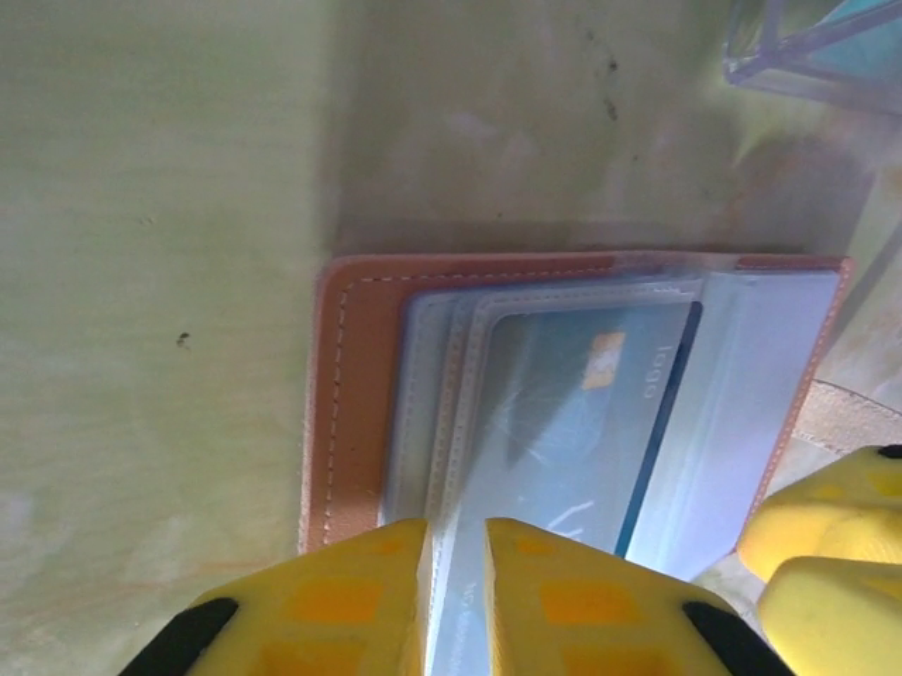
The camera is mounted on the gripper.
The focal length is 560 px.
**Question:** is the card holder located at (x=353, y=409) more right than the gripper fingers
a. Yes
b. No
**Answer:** b

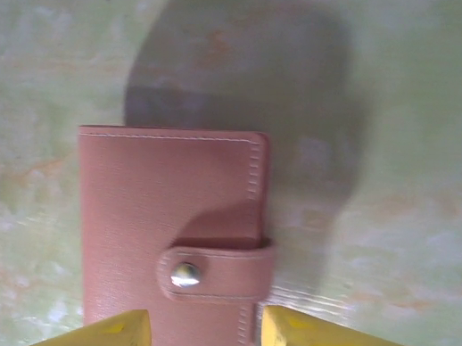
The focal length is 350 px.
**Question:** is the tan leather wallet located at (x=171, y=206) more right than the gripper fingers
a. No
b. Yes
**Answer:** a

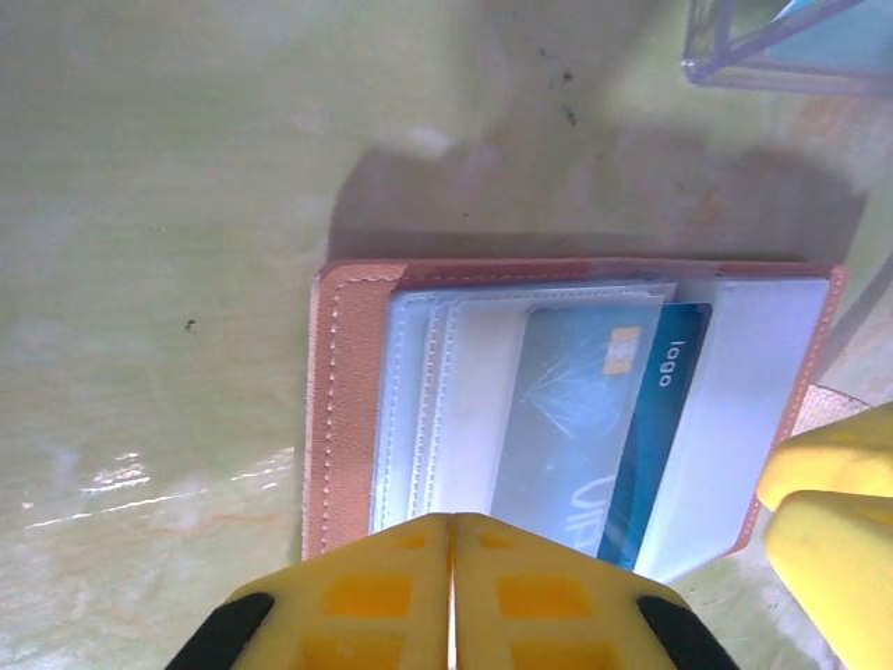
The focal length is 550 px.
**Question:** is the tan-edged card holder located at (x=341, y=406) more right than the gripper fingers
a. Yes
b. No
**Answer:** b

